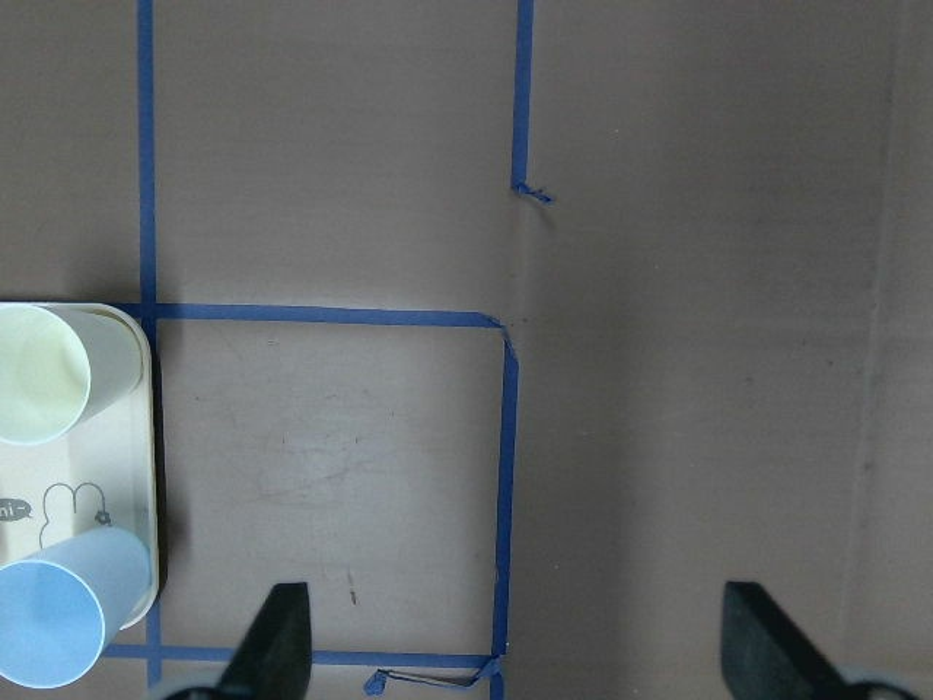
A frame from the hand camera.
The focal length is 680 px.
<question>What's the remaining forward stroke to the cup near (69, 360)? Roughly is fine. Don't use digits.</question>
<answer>eleven inches</answer>
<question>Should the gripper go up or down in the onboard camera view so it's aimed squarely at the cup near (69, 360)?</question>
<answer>up</answer>
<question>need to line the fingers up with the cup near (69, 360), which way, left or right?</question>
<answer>left</answer>
